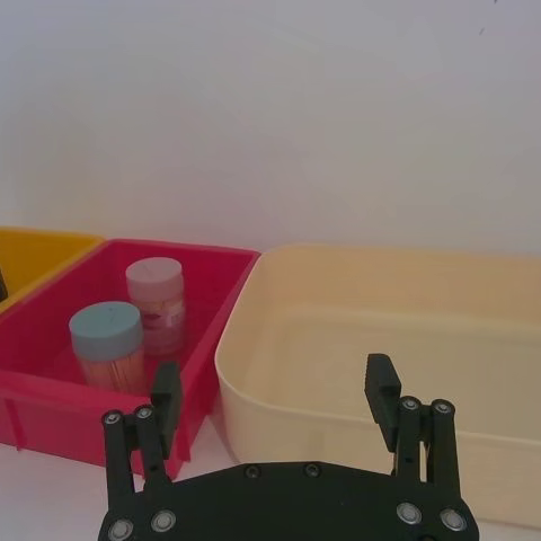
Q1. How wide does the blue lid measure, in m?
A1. around 0.047 m

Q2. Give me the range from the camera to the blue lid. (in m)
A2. around 0.303 m

